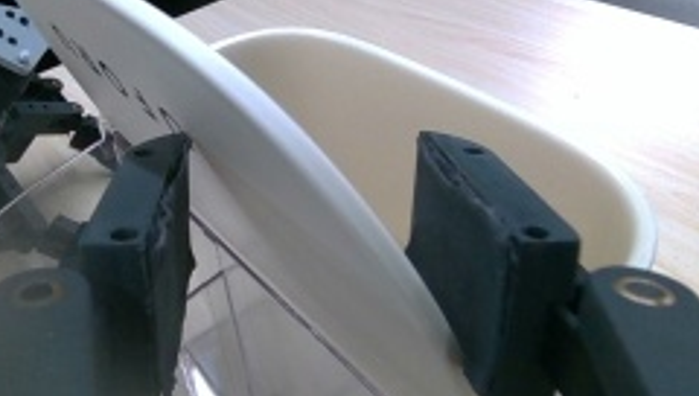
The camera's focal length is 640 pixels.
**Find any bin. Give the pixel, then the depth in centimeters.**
(423, 115), 21 centimeters

